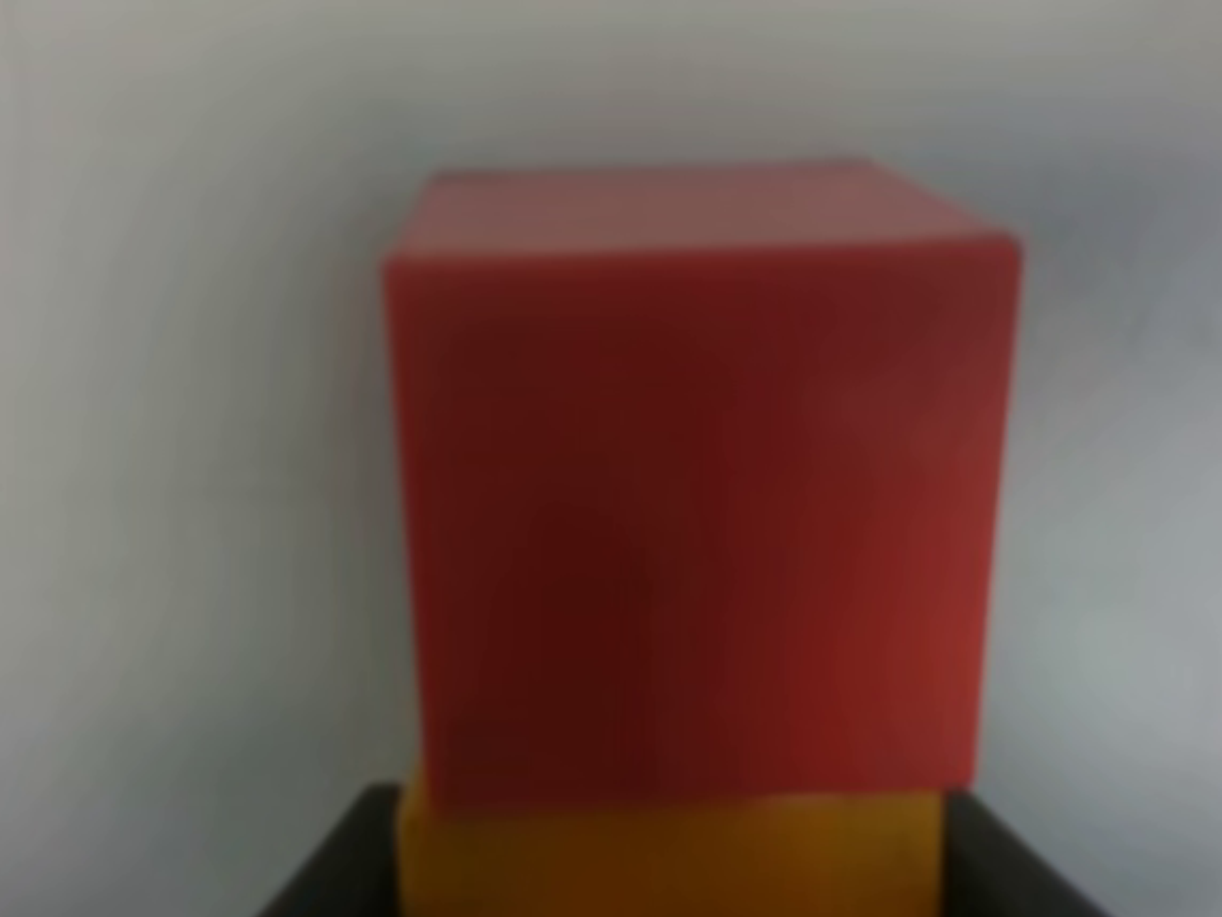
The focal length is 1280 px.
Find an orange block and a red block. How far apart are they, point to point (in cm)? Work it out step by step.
Orange block: at (663, 877), depth ~ 10.1 cm
Red block: at (697, 484), depth ~ 8.9 cm
Difference in the image plane ~ 3.0 cm
Depth difference = 10.1 - 8.9 = 1.2 cm
Straight-line distance = sqrt(difference in the image plane**2 + depth difference**2) = sqrt(3.0**2 + 1.2**2) = 3.2 cm
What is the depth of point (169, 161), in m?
0.110
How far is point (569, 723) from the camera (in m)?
0.095
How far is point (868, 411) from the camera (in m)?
0.088
